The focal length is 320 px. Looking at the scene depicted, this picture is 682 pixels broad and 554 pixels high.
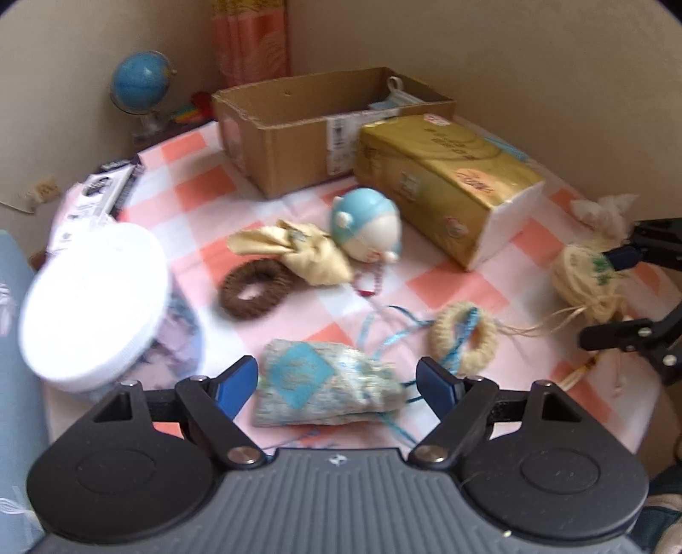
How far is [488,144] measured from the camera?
230 millimetres

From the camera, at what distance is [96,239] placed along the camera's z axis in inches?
5.61

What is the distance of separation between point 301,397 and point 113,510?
110mm

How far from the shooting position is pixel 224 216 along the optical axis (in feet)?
0.841

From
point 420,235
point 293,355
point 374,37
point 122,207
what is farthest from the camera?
point 374,37

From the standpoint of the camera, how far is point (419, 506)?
0.045 metres

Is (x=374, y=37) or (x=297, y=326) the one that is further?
(x=374, y=37)

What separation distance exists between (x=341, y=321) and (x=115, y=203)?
0.253 meters

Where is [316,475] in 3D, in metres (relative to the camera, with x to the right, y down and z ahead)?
(-0.004, 0.037, 0.055)

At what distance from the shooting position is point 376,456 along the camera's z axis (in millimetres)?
60

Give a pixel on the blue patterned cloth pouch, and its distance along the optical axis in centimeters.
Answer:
[327, 389], 13.9 centimeters

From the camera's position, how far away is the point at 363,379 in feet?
0.461

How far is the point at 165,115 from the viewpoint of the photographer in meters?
0.885

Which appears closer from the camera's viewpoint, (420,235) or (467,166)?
(467,166)

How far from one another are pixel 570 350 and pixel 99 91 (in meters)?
1.311

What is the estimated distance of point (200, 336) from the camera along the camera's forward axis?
18.2 cm

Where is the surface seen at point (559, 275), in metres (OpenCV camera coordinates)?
(0.155, -0.008, 0.182)

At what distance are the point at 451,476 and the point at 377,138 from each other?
9.11 inches
